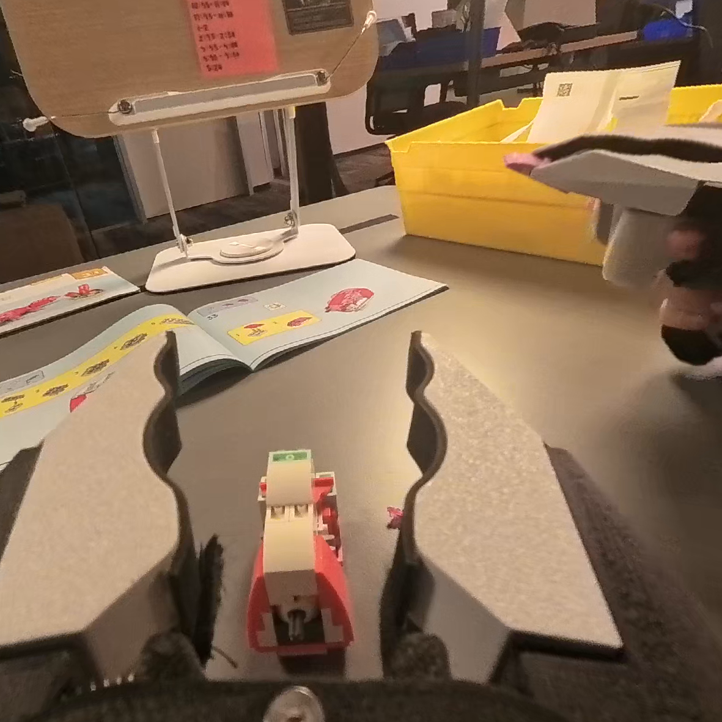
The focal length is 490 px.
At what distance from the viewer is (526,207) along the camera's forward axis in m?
0.475

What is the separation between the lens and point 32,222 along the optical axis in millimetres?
2410

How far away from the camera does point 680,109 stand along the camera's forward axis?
54.6 cm

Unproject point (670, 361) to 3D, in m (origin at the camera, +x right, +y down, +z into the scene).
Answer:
(0.181, 0.002, 0.324)

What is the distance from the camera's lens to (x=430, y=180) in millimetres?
528

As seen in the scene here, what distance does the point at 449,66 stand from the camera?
7.254ft

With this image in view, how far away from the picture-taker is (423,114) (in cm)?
302.0

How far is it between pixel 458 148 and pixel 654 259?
280mm

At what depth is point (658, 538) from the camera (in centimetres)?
21.1

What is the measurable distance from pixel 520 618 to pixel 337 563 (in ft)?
0.355

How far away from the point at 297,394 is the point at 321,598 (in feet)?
0.569

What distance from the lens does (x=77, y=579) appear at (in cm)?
6.1

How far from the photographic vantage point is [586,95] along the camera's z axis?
0.504 meters

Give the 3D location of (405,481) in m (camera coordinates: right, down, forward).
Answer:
(0.019, 0.060, 0.242)

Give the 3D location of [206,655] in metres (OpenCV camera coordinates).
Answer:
(-0.057, 0.107, 0.167)
